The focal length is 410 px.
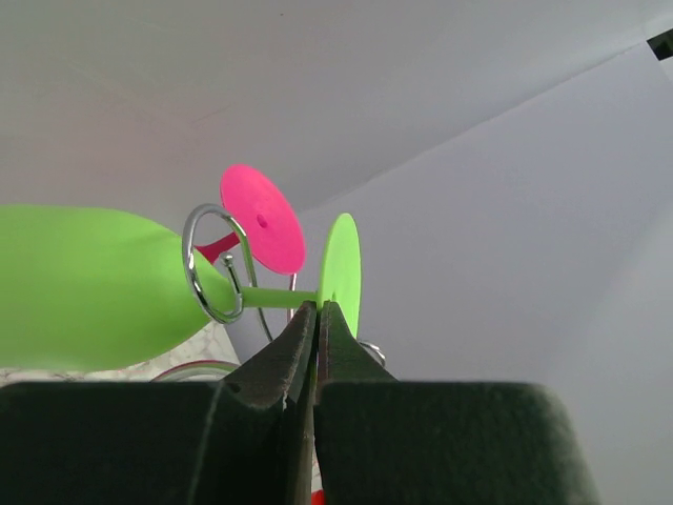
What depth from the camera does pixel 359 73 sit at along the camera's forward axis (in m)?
0.349

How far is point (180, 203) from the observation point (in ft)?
1.528

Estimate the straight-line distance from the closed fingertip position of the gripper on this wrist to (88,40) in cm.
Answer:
18.0

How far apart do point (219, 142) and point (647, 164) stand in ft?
2.464

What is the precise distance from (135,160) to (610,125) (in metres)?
0.787

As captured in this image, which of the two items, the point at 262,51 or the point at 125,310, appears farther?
the point at 262,51

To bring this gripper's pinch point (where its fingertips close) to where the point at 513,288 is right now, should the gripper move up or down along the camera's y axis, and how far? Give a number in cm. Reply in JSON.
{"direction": "down", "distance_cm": 4.0}

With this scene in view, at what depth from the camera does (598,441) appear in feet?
2.436

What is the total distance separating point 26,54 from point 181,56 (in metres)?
0.074

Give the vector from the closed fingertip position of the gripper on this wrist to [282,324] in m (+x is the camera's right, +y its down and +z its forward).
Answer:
(-0.115, 0.122, 0.722)

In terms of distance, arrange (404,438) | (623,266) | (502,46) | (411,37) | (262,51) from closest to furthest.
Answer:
(404,438) → (262,51) → (411,37) → (502,46) → (623,266)

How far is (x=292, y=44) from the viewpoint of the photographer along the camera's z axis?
10.61 inches

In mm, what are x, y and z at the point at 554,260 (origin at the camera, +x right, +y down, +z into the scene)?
(396, 5, 755)

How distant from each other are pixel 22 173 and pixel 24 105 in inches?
3.18

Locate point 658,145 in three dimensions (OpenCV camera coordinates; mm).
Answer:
(566, -199, 723)

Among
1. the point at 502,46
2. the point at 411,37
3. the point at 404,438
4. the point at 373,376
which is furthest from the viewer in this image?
the point at 502,46

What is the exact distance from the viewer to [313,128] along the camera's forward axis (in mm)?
427

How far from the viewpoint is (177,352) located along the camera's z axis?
26.19 inches

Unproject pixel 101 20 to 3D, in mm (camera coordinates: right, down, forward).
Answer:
(-113, -112, 193)

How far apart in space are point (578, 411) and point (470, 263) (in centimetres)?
33.3

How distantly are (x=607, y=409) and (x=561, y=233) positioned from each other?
331 millimetres

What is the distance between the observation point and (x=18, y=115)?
0.229 m

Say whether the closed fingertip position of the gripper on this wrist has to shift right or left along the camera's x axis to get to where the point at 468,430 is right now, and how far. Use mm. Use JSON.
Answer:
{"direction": "right", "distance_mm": 17}

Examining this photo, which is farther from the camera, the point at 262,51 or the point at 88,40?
the point at 262,51

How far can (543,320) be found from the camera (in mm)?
759

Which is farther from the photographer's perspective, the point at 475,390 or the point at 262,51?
the point at 262,51

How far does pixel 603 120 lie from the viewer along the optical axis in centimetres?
73.9
